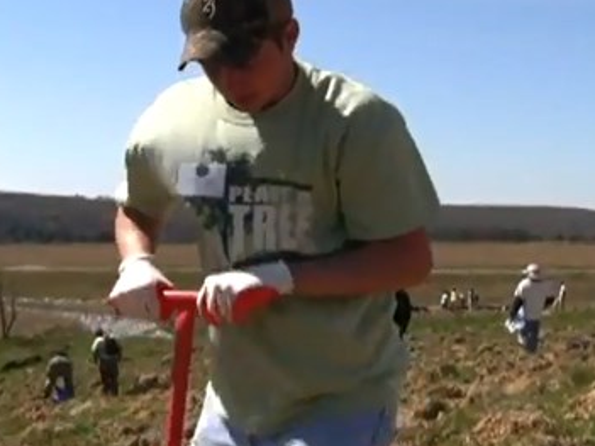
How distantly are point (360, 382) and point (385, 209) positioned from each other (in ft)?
0.88

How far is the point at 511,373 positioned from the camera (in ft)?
41.3

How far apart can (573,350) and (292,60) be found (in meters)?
12.4

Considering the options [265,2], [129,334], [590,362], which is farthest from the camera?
[129,334]

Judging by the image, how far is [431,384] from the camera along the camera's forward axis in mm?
12646

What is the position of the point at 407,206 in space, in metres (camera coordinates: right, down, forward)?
(0.16, -0.03, 2.39)

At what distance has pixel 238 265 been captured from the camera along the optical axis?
8.00 feet

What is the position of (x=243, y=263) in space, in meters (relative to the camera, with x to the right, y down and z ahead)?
(-0.08, 0.06, 2.43)

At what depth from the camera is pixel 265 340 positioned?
8.03 feet

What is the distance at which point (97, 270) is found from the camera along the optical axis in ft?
149

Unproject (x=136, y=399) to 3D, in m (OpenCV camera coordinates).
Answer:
(-1.44, 1.58, 14.40)

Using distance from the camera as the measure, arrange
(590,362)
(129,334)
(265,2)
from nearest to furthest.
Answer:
(265,2) < (590,362) < (129,334)

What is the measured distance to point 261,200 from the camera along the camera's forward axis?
7.82 feet

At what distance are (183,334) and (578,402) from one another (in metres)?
7.68

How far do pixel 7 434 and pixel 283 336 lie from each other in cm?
1093

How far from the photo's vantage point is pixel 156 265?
2566 millimetres

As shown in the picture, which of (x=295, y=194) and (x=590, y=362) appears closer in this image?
(x=295, y=194)

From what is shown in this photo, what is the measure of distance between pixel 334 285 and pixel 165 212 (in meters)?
0.39

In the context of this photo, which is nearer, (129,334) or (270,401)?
(270,401)

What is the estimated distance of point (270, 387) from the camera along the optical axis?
2.44 meters

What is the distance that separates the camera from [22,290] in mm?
41553

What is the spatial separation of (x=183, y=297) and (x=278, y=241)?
0.17 metres
